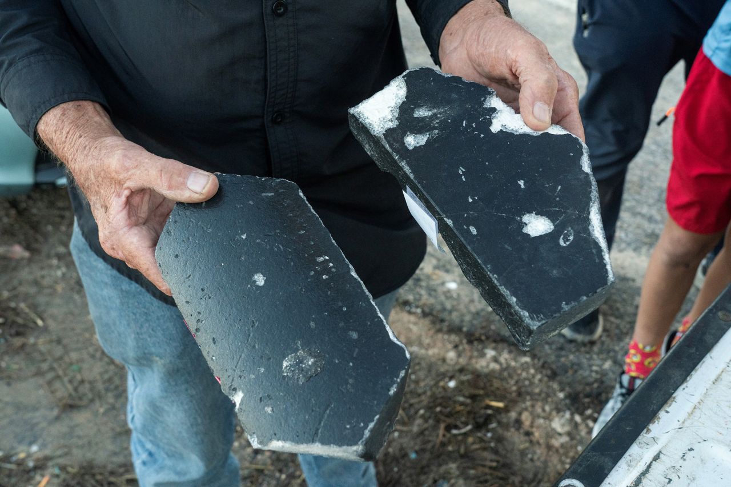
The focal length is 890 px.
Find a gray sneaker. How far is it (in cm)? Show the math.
Pixel: (616, 400)
Edge pixels: (591, 437), (632, 377)
Size in pixels = √((632 - 591)² + (437 - 377)²) = 73 px
Physical size ≈ 14.0 cm
Depth = focal length · physical size / size in pixels = 890 · 14.0 / 73 = 170.7 cm
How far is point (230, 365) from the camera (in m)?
1.02
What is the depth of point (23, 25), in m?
1.12
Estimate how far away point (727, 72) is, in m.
1.47
